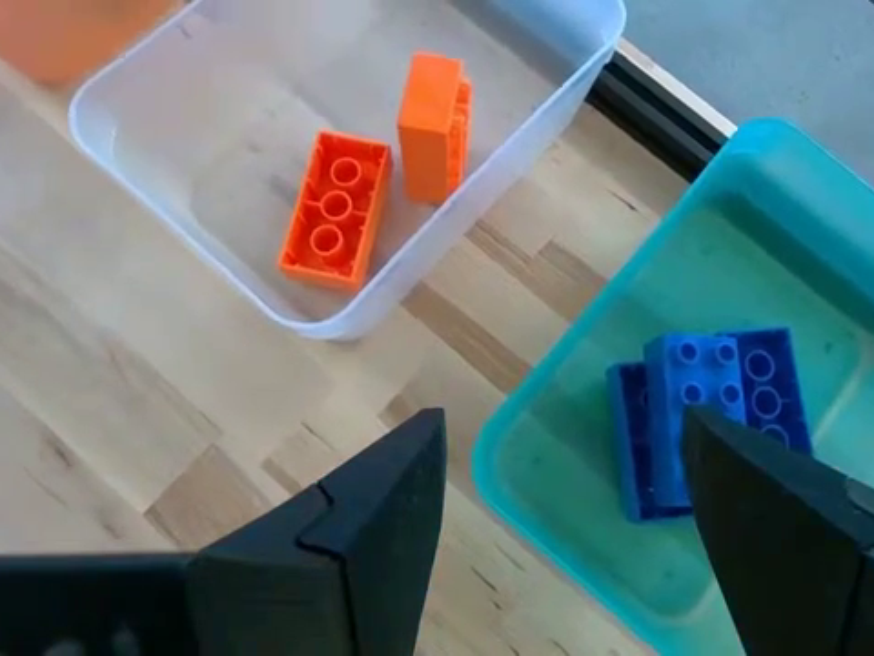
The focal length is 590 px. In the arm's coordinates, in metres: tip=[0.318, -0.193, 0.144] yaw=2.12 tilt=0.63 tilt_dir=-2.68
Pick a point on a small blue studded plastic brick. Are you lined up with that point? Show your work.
Small blue studded plastic brick: pixel (778, 418)
Going straight down, the gripper lands at: (518, 466)
Error right in the picture ≈ 0.107 m
Error up in the picture ≈ 0.019 m
Picture right, in the arm's axes = (cos(yaw), sin(yaw)) = (cos(2.12), sin(2.12)) = (-0.522, 0.853)
Picture up, in the arm's axes = (-sin(yaw), cos(yaw)) = (-0.853, -0.522)
Move = error right * picture right + error up * picture up = 0.107 * (-0.522, 0.853) + 0.019 * (-0.853, -0.522) = (-0.072, 0.081) m
Goal = tip + move = (0.318, -0.193) + (-0.072, 0.081) = (0.246, -0.112) m
Distance to move = sqrt((-0.072)^2 + 0.081^2) = 0.108 m
Lined up (within 0.02 m)? 0.108 >= 0.02, so no
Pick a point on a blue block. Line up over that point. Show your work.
Blue block: pixel (623, 374)
Going straight down, the gripper lands at: (518, 466)
Error right in the picture ≈ 0.042 m
Error up in the picture ≈ 0.036 m
Picture right, in the arm's axes = (cos(yaw), sin(yaw)) = (cos(2.12), sin(2.12)) = (-0.522, 0.853)
Picture up, in the arm's axes = (-sin(yaw), cos(yaw)) = (-0.853, -0.522)
Move = error right * picture right + error up * picture up = 0.042 * (-0.522, 0.853) + 0.036 * (-0.853, -0.522) = (-0.053, 0.017) m
Goal = tip + move = (0.318, -0.193) + (-0.053, 0.017) = (0.265, -0.176) m
Distance to move = sqrt((-0.053)^2 + 0.017^2) = 0.056 m
Lined up to begin with (within 0.02 m)? 0.056 >= 0.02, so no
